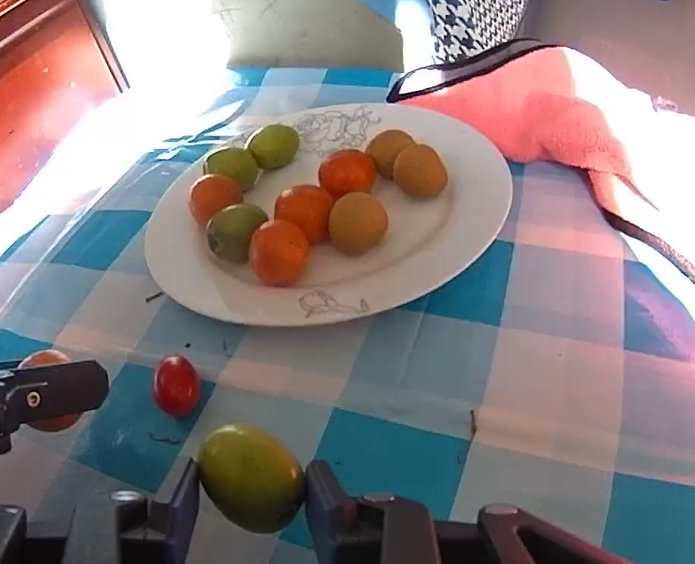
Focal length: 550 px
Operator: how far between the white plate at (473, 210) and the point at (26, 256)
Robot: Measured in 3D, the distance from the white plate at (473, 210) to the point at (26, 256) is 30.1 centimetres.
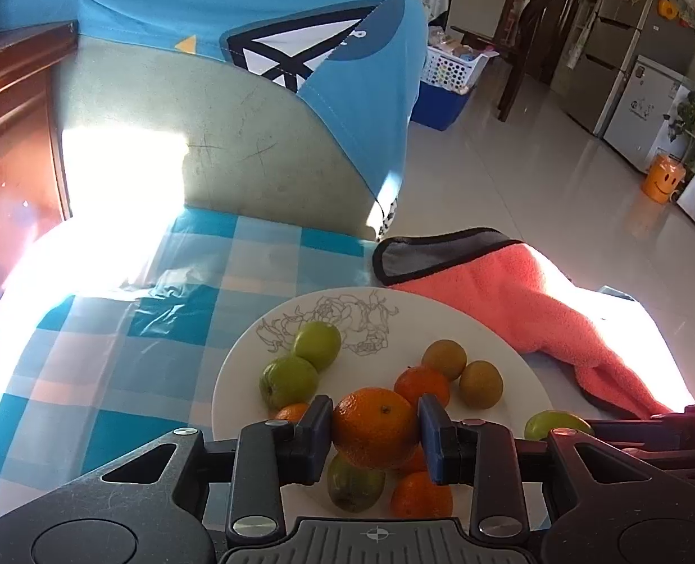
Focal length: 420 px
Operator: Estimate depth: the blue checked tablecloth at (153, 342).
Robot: The distance from the camera to the blue checked tablecloth at (153, 342) is 24.9 centimetres.
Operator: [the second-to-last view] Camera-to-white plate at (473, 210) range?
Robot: The z-distance from the camera to the white plate at (473, 210) is 27.7 centimetres.
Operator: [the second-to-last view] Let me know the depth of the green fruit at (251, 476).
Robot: From where the picture was taken, the green fruit at (251, 476) is about 11.5 centimetres away.
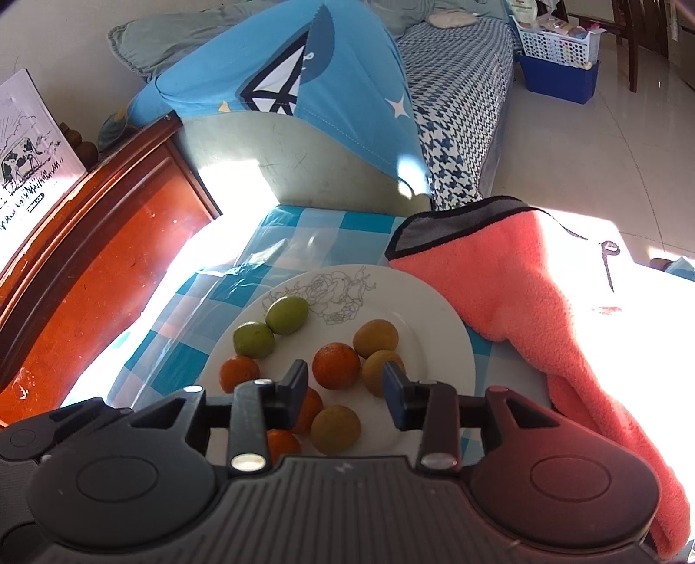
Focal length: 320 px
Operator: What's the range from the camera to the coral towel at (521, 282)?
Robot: Relative to the camera, the coral towel at (521, 282) sits at a depth of 19.4 centimetres.
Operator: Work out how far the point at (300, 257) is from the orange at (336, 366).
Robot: In the real scene, the point at (300, 257) and the orange at (336, 366) are separated by 16.2 centimetres, point to point.
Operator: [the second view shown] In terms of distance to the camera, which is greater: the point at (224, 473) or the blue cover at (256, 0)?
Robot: Checking the point at (224, 473) against the blue cover at (256, 0), the farther from the camera turns out to be the blue cover at (256, 0).
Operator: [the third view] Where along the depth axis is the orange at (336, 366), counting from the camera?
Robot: The depth of the orange at (336, 366) is 19.9 centimetres.
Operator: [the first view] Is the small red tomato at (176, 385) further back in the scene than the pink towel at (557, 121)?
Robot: nope
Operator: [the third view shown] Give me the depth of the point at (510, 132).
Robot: Along the camera's viewing axis, the point at (510, 132) is 100.9 centimetres out.
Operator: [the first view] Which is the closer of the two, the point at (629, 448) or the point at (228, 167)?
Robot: For the point at (629, 448) versus the point at (228, 167), closer to the camera is the point at (629, 448).
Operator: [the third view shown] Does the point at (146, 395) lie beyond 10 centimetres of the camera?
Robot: yep
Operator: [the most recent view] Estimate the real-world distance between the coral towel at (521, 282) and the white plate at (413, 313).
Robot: Taking depth into account, the coral towel at (521, 282) and the white plate at (413, 313) are 8.1 centimetres apart.
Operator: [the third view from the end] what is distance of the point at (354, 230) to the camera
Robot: The estimated depth of the point at (354, 230) from the camera is 26.8 centimetres.
